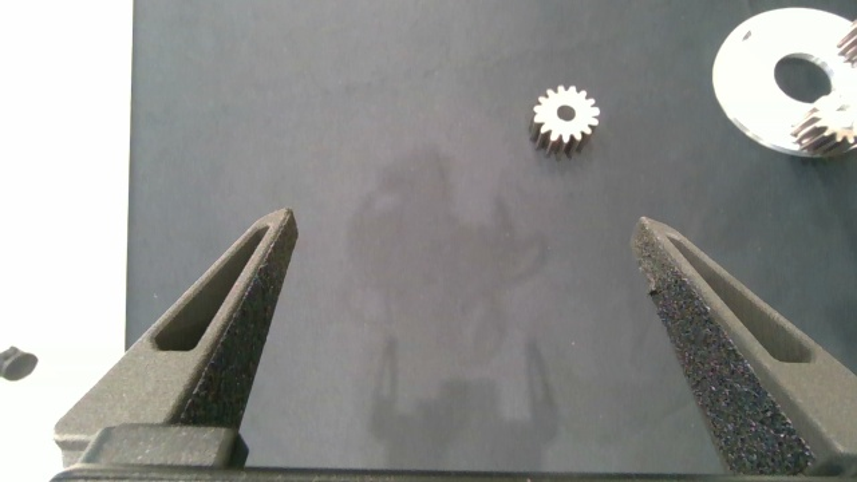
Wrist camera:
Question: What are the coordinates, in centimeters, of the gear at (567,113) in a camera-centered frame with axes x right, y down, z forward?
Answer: (11.4, -10.5, 35.6)

